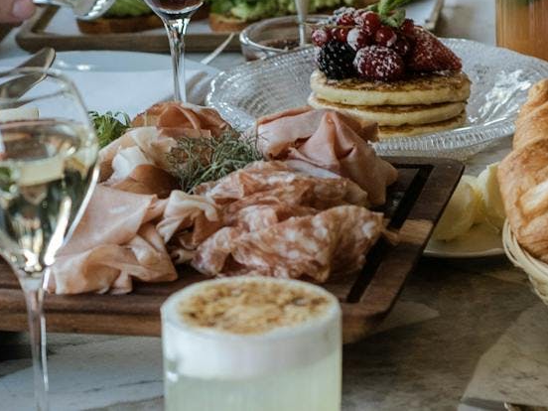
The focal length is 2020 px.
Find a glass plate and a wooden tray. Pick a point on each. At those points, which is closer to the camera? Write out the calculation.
Glass plate: at (460, 142), depth ~ 134.1 cm
Wooden tray: at (156, 39), depth ~ 162.5 cm
Depths: 134.1 < 162.5
Closer: glass plate
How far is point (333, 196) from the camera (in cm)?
117.5
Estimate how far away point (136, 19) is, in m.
1.679
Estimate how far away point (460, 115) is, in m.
1.402
